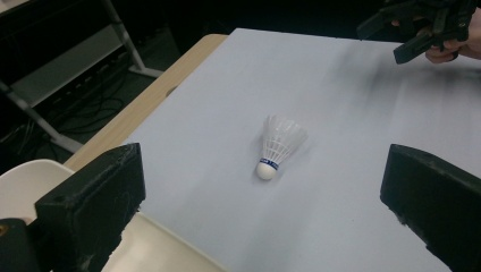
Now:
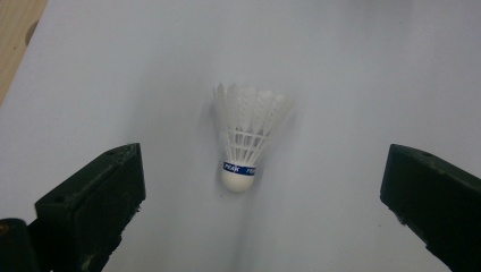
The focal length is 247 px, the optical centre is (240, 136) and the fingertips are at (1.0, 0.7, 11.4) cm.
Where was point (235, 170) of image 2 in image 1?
[266, 162]
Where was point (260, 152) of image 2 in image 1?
[282, 157]
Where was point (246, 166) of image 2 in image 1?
[273, 161]
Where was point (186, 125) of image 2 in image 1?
[242, 143]
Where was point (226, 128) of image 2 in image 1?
[266, 139]
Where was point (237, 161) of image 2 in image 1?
[268, 158]
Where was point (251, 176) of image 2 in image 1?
[275, 169]
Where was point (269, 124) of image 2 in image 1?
[290, 139]
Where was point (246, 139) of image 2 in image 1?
[276, 145]
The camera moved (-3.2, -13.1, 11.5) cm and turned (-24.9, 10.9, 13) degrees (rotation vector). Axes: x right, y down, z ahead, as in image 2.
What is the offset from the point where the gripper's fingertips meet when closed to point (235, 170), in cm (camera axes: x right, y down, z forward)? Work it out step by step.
In image 1: (266, 162)
Lens distortion: small
With the camera's turn undone = (266, 162) rotated by (24.9, -10.9, -13) degrees = (211, 51)
Parallax in y = 51 - 170 = -119 px
Pixels from centre = 51 - 136 = -85 px
Depth = (focal length * move down - pixels from centre * move ahead) / parallax = (247 * (-13.1) - (-85) * 11.5) / (-119) = (-3235.7 - (-977.5)) / (-119) = -2258.2 / (-119) = 19.0 cm
Right of the camera = (x - centre x) * depth / focal length = (235 - 240) * 19.0 / 247 = -0.4 cm
Down from the camera = (y - centre y) * depth / focal length = (170 - 136) * 19.0 / 247 = 2.6 cm
From the fingertips = (right, down, depth) - fingertips = (-0.4, 2.6, 19.0) - (1.0, 0.7, 11.4) = (-1.4, 1.9, 7.6) cm
Is that point where the fingertips would close? no
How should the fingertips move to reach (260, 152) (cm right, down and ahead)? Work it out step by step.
In image 1: (282, 157)
Lens distortion: small
With the camera's turn undone = (282, 157) rotated by (24.9, -10.9, -13) degrees = (226, 42)
Parallax in y = 42 - 152 = -110 px
Pixels from centre = 42 - 136 = -94 px
Depth = (focal length * move down - pixels from centre * move ahead) / parallax = (247 * (-13.1) - (-94) * 11.5) / (-110) = (-3235.7 - (-1081)) / (-110) = -2154.7 / (-110) = 19.6 cm
Right of the camera = (x - centre x) * depth / focal length = (260 - 240) * 19.6 / 247 = 1.6 cm
Down from the camera = (y - centre y) * depth / focal length = (152 - 136) * 19.6 / 247 = 1.3 cm
From the fingertips = (right, down, depth) - fingertips = (1.6, 1.3, 19.6) - (1.0, 0.7, 11.4) = (0.6, 0.6, 8.2) cm
Is that point where the fingertips would close? no
